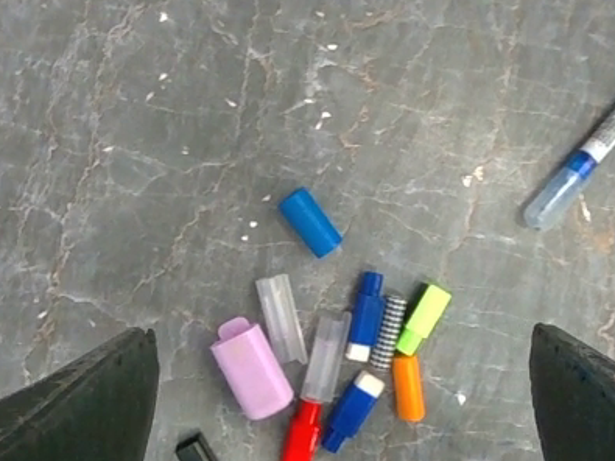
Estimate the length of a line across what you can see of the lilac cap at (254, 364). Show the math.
Actual span ≈ 2.3 cm
Edges: (227, 379), (274, 355)
Span in the image = √((274 - 227)² + (379 - 355)²) = 53 px
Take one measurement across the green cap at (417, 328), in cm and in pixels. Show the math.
Actual span ≈ 3.6 cm
Edges: (403, 354), (441, 288)
Span in the image = √((441 - 403)² + (354 - 288)²) = 76 px
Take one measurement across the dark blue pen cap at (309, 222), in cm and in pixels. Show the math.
Actual span ≈ 3.1 cm
Edges: (290, 195), (330, 251)
Span in the image = √((330 - 290)² + (251 - 195)²) = 69 px
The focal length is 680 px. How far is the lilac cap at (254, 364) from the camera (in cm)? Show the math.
Depth = focal length × actual span / span in the image = 680 × 2.3 / 53 = 29.5 cm
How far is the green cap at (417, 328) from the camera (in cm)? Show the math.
Depth = focal length × actual span / span in the image = 680 × 3.6 / 76 = 32.2 cm
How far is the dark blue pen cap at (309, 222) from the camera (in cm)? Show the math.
Depth = focal length × actual span / span in the image = 680 × 3.1 / 69 = 30.6 cm
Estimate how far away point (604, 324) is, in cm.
34.0
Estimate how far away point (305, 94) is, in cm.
31.1
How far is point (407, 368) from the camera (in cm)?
31.7
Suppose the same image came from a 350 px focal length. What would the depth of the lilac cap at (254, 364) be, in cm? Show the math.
Depth = focal length × actual span / span in the image = 350 × 2.3 / 53 = 15.2 cm
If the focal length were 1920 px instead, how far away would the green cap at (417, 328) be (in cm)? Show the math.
Depth = focal length × actual span / span in the image = 1920 × 3.6 / 76 = 90.9 cm
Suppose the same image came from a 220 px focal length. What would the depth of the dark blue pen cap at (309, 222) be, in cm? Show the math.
Depth = focal length × actual span / span in the image = 220 × 3.1 / 69 = 9.9 cm
